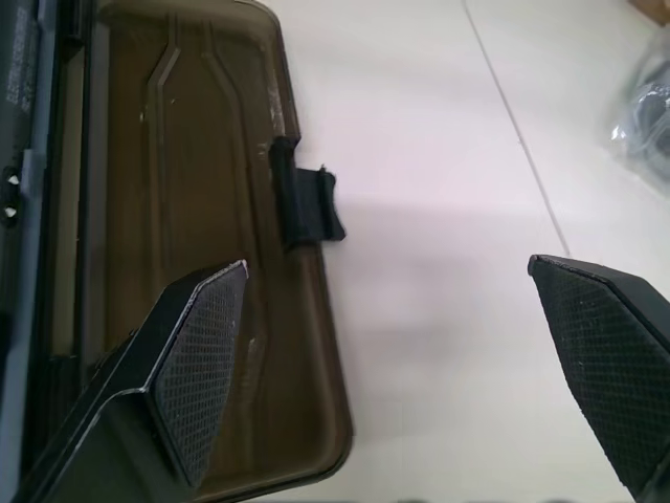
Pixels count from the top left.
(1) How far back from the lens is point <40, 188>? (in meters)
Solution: 0.118 m
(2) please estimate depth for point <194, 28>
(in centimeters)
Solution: 20.1 cm
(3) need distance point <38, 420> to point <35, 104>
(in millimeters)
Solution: 95 mm
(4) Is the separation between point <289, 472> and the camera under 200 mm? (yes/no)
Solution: Yes
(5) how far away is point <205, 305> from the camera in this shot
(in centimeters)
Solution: 7.6 cm
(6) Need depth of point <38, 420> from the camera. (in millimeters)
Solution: 102 mm
